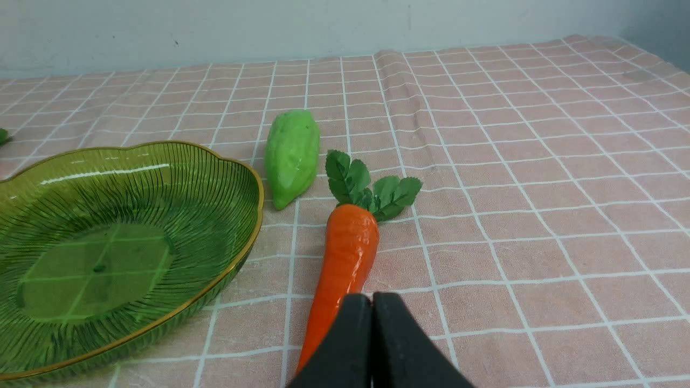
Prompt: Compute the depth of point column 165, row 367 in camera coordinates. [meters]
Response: 0.282

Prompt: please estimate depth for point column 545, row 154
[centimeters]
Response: 46.4

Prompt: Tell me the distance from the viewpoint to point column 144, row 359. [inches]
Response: 11.3

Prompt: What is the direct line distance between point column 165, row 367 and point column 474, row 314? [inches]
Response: 7.3

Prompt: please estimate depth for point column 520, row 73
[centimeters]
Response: 64.3

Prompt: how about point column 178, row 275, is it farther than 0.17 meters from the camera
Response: yep

